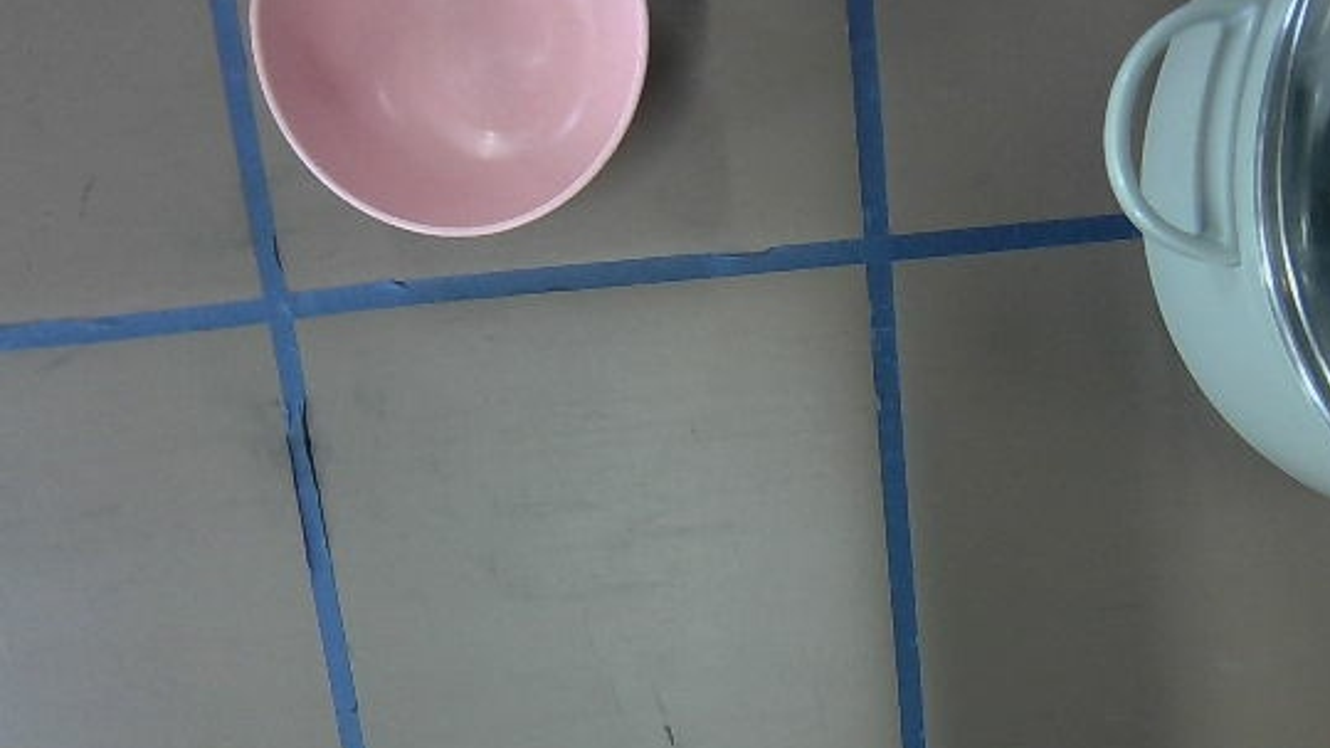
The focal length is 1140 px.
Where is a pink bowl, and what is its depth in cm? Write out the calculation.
Location: (445, 48)
Endpoints: (252, 56), (647, 56)
Apparent size = 647 - 252 = 395 px
Physical size ~ 13.4 cm
Depth = focal length * physical size / apparent size = 1140 * 13.4 / 395 = 38.7 cm
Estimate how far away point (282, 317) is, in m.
0.455
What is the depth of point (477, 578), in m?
0.473
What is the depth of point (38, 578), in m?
0.482
